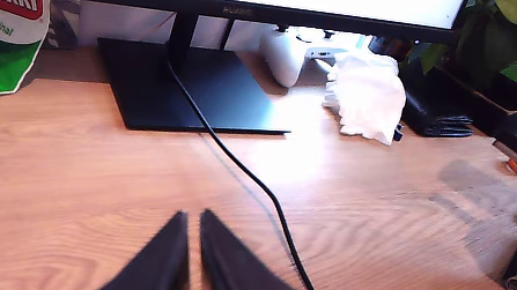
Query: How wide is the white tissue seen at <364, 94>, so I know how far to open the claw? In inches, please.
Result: roughly 3.6 inches
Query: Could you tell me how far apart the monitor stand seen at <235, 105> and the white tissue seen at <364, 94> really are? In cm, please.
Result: My estimate is 16.1 centimetres.
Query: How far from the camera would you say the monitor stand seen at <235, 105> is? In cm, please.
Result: 57.8 centimetres from the camera.
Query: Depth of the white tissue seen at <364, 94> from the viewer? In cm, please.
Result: That's 61.6 centimetres.
